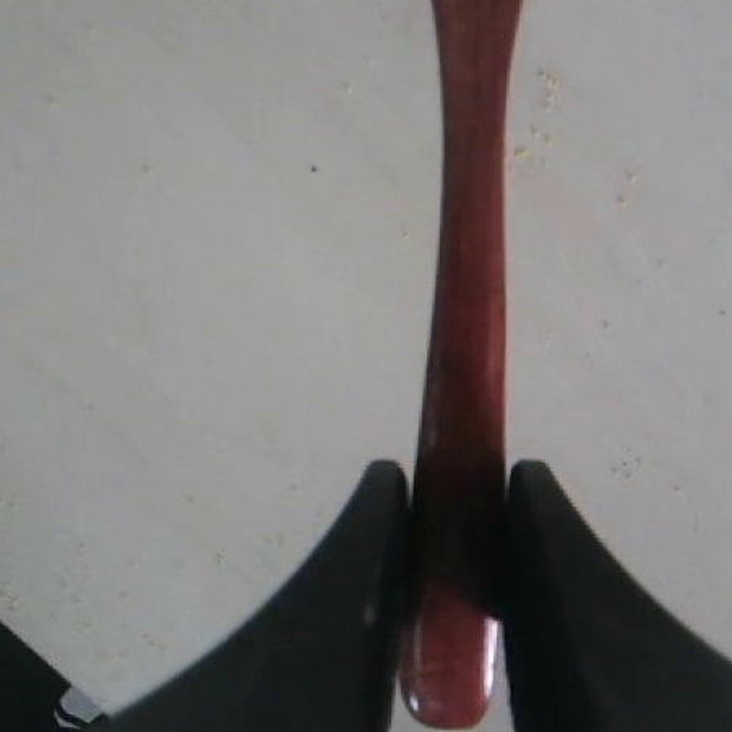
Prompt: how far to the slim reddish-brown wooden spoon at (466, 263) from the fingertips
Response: 4.0 cm.

